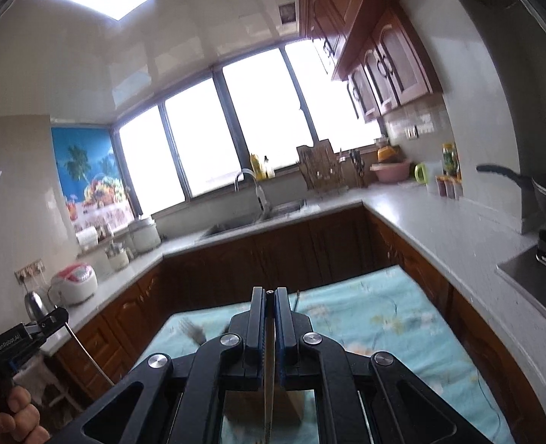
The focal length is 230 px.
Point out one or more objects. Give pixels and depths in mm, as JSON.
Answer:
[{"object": "fork", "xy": [192, 331], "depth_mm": 595}]

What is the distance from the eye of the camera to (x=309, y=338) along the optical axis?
0.077 m

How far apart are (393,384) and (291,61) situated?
2112mm

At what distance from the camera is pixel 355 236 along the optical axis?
1.259m

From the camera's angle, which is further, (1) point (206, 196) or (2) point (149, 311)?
(1) point (206, 196)

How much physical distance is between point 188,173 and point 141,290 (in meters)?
1.147

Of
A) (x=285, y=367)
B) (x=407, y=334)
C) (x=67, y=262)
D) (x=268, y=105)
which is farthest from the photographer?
(x=268, y=105)

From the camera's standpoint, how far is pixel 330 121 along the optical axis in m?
1.725

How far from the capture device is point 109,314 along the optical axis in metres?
0.918

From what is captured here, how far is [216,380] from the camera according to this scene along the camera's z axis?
0.183ft

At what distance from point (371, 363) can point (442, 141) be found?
1.336 meters

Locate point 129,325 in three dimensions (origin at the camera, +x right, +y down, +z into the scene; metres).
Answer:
(-0.802, 0.573, 1.027)

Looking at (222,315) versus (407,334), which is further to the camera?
(222,315)

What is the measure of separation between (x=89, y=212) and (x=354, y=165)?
6.958ft

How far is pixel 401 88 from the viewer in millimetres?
786

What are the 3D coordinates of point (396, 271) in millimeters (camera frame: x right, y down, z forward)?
(337, 132, 563)

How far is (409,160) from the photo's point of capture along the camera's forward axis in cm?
142.2

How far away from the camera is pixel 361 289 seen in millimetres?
544
